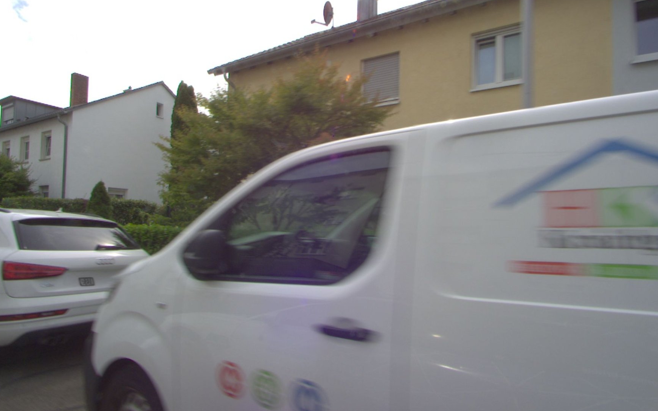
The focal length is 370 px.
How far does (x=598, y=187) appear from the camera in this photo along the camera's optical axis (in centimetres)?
128

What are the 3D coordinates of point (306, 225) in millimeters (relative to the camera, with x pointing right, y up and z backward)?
(-104, -85, -1654)

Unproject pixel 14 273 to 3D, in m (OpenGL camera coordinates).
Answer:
(-2.90, -0.61, -3.33)

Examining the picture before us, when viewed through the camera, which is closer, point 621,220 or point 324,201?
point 621,220

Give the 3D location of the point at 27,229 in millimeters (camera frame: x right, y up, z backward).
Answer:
(-3087, -240, -3691)

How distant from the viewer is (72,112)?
1706cm

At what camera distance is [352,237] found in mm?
3258

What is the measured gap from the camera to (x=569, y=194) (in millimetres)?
1322

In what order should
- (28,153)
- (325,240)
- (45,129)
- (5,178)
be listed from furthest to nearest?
(28,153)
(45,129)
(5,178)
(325,240)

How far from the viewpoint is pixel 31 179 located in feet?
53.9

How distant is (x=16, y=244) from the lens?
3.51 metres

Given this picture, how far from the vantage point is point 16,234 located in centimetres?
360

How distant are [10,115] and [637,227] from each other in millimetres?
32079

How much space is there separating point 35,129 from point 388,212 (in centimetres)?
2386

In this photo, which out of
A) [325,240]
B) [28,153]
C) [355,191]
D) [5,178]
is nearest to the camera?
[355,191]

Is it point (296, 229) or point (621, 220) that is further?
point (296, 229)

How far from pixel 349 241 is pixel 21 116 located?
28.7 meters

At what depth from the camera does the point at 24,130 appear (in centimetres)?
1965

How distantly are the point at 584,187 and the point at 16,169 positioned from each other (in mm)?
21061

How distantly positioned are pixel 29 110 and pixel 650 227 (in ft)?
101

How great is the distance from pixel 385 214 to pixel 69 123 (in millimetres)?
20421

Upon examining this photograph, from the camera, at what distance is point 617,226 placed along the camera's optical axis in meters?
1.23

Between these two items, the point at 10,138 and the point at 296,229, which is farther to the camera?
the point at 10,138
